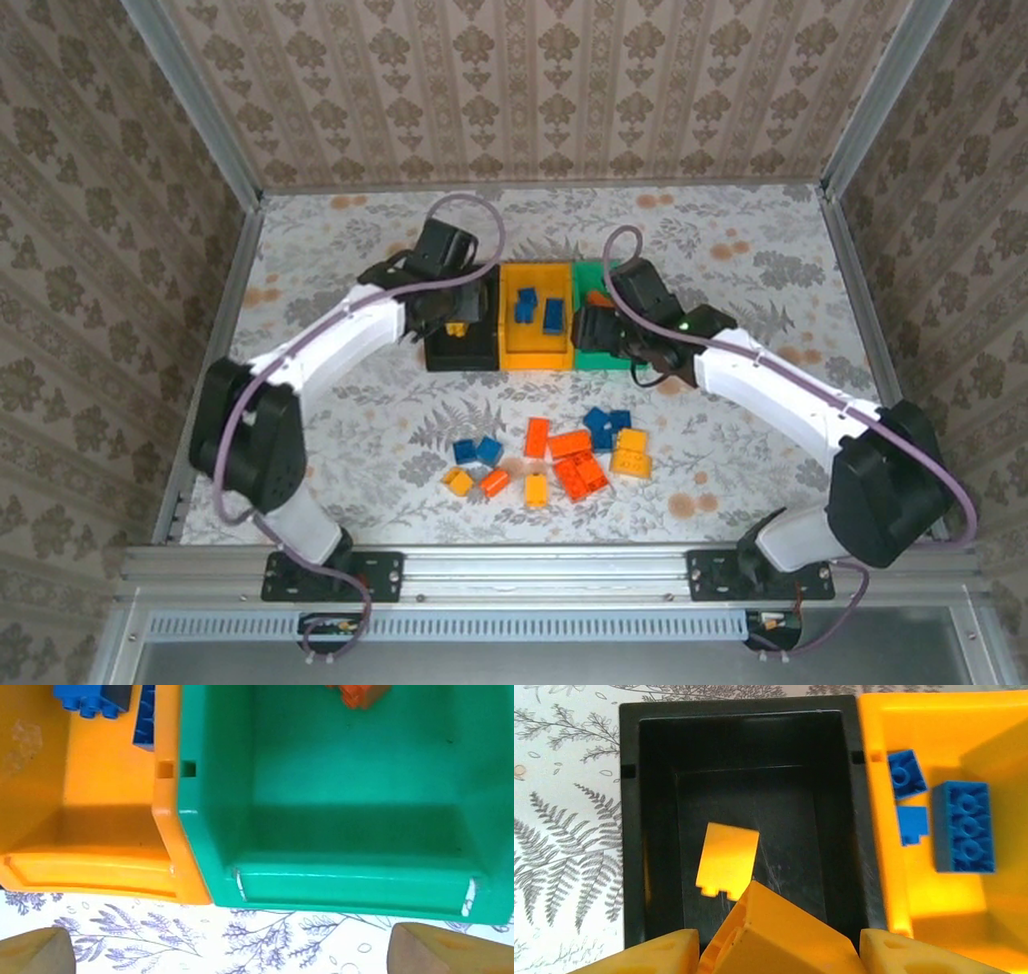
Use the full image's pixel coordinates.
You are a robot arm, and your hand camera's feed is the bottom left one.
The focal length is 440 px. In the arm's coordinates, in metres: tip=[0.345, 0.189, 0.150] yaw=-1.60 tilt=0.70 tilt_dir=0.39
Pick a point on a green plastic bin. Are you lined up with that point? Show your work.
Green plastic bin: at (346, 836)
Spot straight below the gripper: (304, 905)
Error right in the picture ≈ 0.018 m
Error up in the picture ≈ 0.031 m
Picture right, in the arm's axes = (cos(yaw), sin(yaw)) = (cos(-1.60), sin(-1.60)) = (-0.029, -1.000)
Picture up, in the arm's axes = (-sin(yaw), cos(yaw)) = (1.000, -0.029)
Move = error right × picture right + error up × picture up = 0.018 × (-0.029, -1.000) + 0.031 × (1.000, -0.029) = (0.030, -0.019) m
Goal = tip + move = (0.345, 0.189) + (0.030, -0.019) = (0.375, 0.170) m
Length of the move = √(0.030² + (-0.019)²) = 0.036 m
Lined up (within 0.02 m)? 0.036 ≥ 0.02, so no
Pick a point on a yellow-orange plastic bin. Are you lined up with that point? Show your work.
Yellow-orange plastic bin: at (54, 836)
Spot straight below the gripper: (304, 905)
Error right in the picture ≈ -0.150 m
Error up in the picture ≈ 0.036 m
Picture right, in the arm's axes = (cos(yaw), sin(yaw)) = (cos(-1.60), sin(-1.60)) = (-0.029, -1.000)
Picture up, in the arm's axes = (-sin(yaw), cos(yaw)) = (1.000, -0.029)
Move = error right × picture right + error up × picture up = -0.150 × (-0.029, -1.000) + 0.036 × (1.000, -0.029) = (0.040, 0.149) m
Goal = tip + move = (0.345, 0.189) + (0.040, 0.149) = (0.385, 0.338) m
Length of the move = √(0.040² + 0.149²) = 0.154 m
Lined up (within 0.02 m)? 0.154 ≥ 0.02, so no
